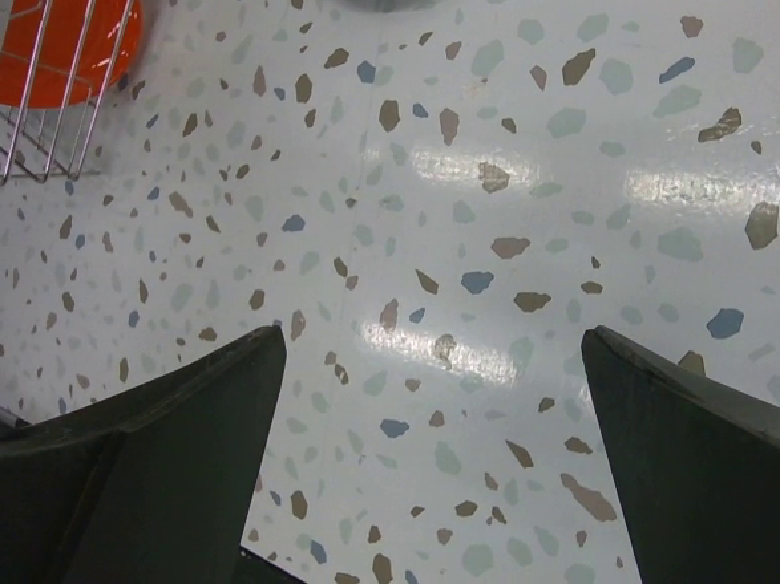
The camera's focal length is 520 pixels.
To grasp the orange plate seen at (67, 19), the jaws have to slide left.
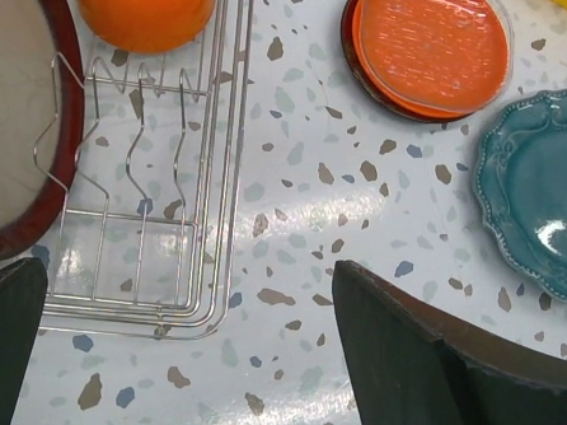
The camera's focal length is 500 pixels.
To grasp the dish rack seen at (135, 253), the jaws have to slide left.
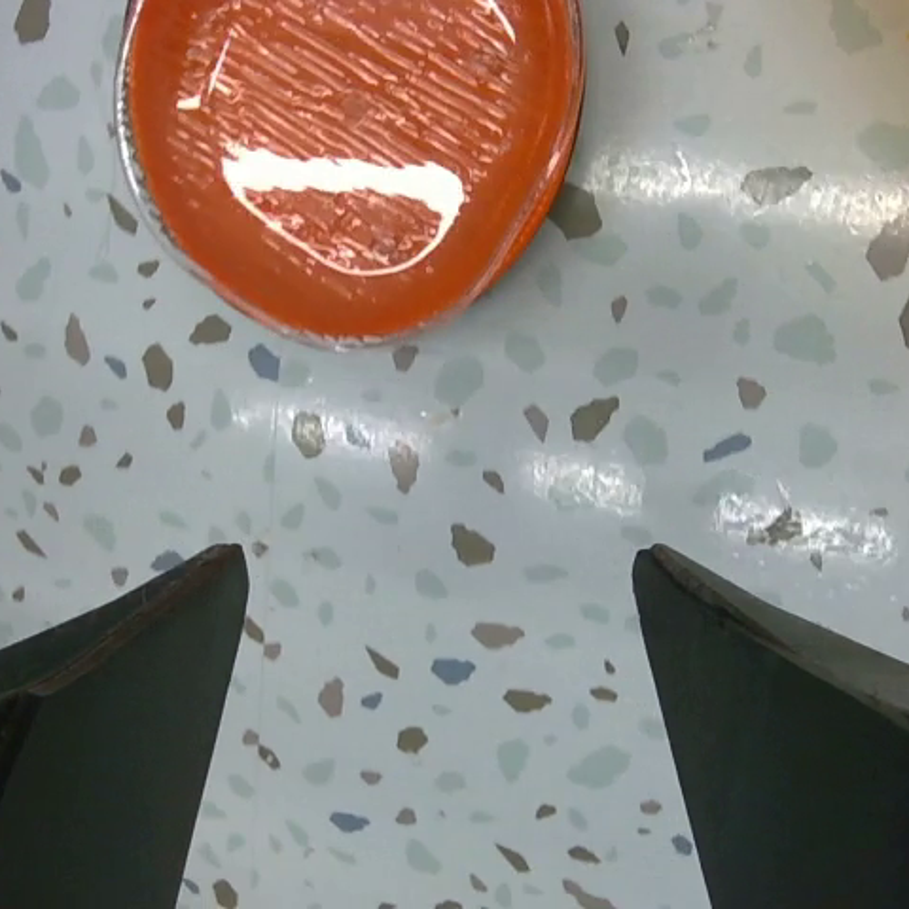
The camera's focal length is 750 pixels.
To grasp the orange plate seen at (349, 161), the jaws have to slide left.
